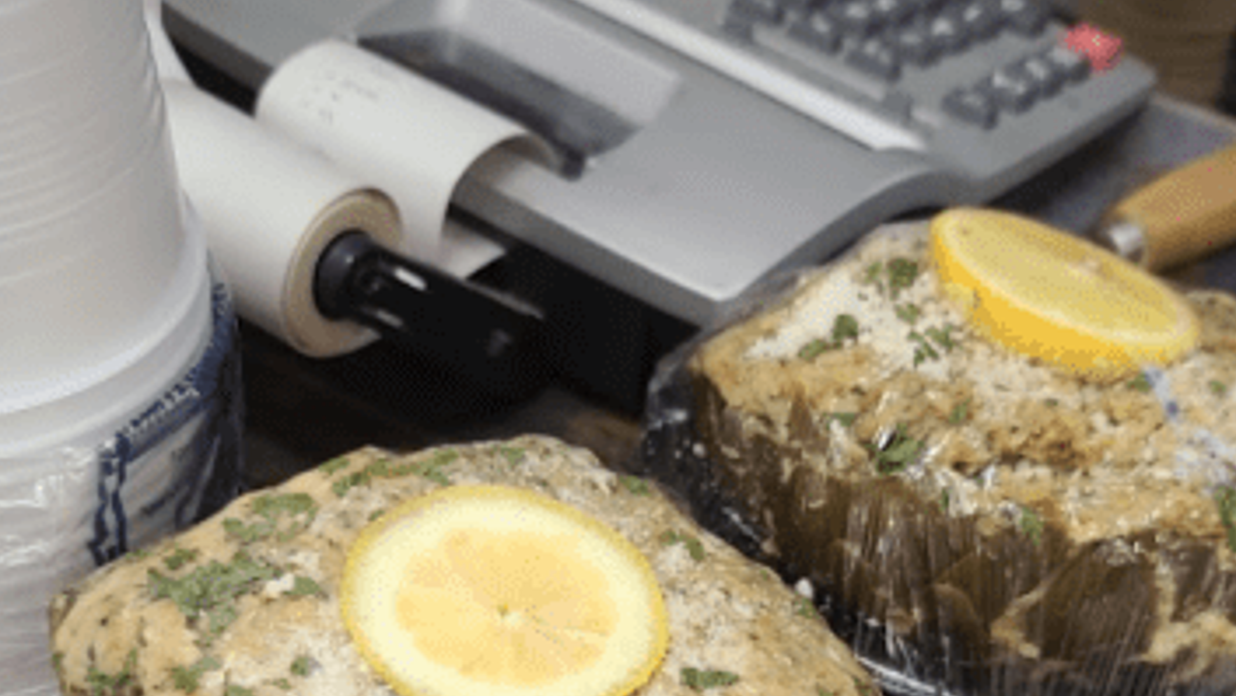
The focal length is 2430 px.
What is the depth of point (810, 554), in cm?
48.1
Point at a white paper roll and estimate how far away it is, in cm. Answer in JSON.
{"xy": [386, 131], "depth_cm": 54.0}
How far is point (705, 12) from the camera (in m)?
0.605
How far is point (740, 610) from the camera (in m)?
0.417
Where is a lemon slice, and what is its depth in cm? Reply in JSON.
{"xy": [502, 606], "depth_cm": 39.4}
